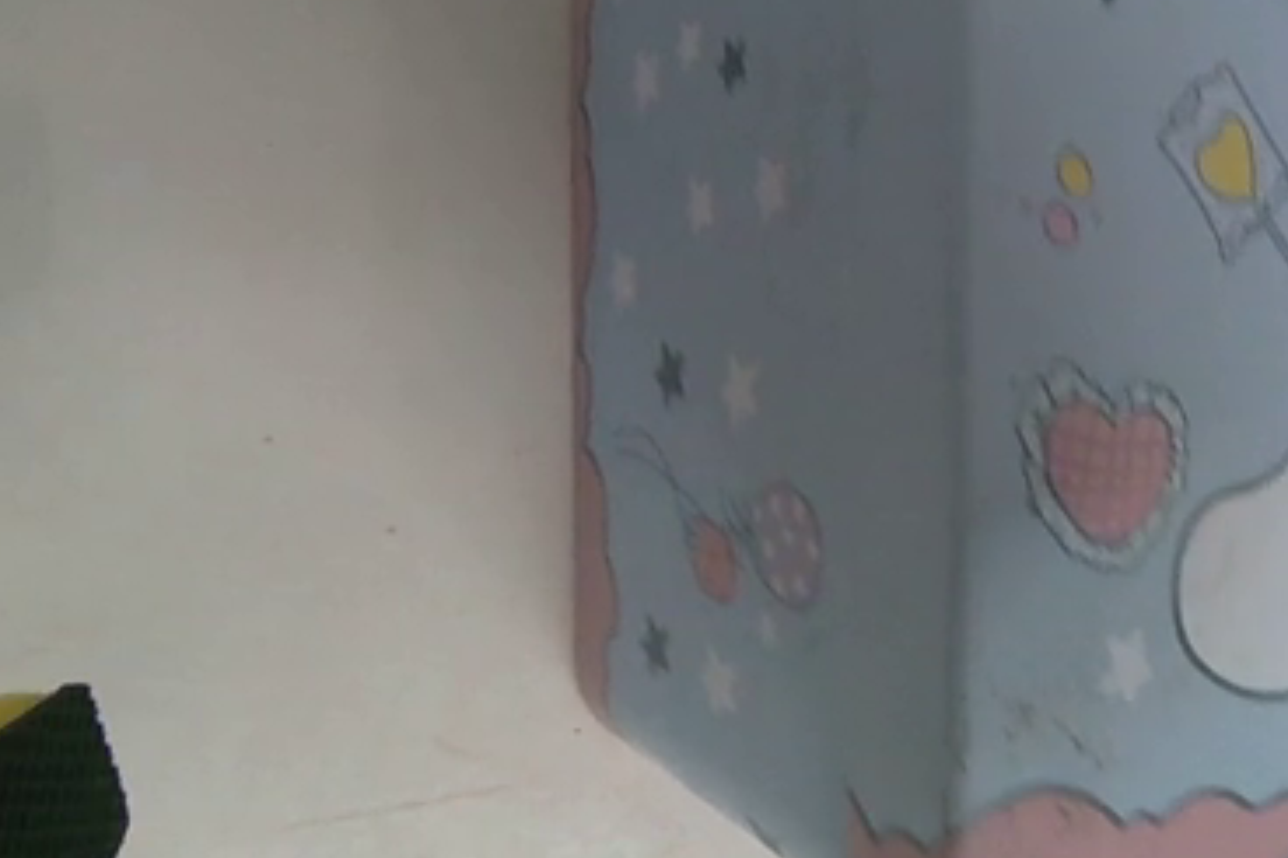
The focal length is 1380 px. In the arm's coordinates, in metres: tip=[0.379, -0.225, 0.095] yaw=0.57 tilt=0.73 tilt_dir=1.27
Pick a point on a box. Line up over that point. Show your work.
Box: pixel (1114, 292)
Going straight down, the gripper lands at: (407, 561)
Offset right in the picture ≈ 0.030 m
Offset up in the picture ≈ 0.031 m
Picture right, in the arm's axes = (cos(yaw), sin(yaw)) = (cos(0.57), sin(0.57)) = (0.842, 0.540)
Picture up, in the arm's axes = (-sin(yaw), cos(yaw)) = (-0.540, 0.842)
Move = offset right · picture right + offset up · picture up = 0.030 · (0.842, 0.540) + 0.031 · (-0.540, 0.842) = (0.009, 0.042) m
Target = tip + move = (0.379, -0.225) + (0.009, 0.042) = (0.388, -0.183) m
Distance to move = √(0.009² + 0.042²) = 0.043 m
Lined up before the move (within 0.02 m)? 0.043 ≥ 0.02, so no
